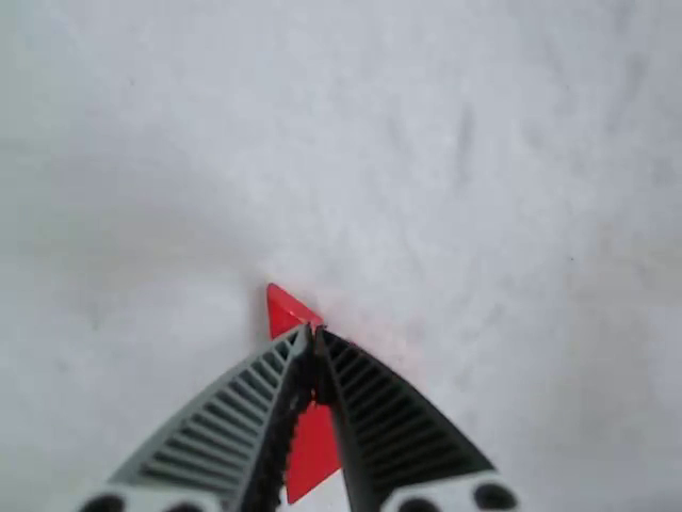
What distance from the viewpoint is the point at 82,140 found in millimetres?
132

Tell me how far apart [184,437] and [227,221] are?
0.069 m

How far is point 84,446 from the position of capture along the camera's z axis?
7.42 inches

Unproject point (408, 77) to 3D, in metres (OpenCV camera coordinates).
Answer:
(0.017, -0.045, 0.122)

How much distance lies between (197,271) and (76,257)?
3.7 centimetres

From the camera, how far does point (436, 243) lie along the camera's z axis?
14.4cm

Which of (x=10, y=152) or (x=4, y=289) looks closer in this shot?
(x=10, y=152)

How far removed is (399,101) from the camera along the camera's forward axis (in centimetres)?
12.5

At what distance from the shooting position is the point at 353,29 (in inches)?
4.63

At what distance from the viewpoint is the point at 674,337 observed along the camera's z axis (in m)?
0.160

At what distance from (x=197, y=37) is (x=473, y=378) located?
0.136 m

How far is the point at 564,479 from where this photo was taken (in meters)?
0.195

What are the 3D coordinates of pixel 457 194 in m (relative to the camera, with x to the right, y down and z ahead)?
(0.033, -0.018, 0.137)

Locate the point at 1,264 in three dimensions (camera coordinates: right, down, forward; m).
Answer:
(-0.106, 0.002, 0.150)

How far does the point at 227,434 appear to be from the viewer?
0.089 m

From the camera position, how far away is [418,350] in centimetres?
16.3

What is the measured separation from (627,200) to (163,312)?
0.144m

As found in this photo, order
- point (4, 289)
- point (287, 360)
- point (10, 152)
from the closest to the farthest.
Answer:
point (287, 360) → point (10, 152) → point (4, 289)

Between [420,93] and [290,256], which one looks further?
[290,256]

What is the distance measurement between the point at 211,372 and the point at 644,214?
0.478 ft

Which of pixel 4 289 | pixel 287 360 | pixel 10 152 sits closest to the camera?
pixel 287 360

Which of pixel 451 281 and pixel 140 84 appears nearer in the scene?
pixel 140 84

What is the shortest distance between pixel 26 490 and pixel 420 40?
0.232 metres
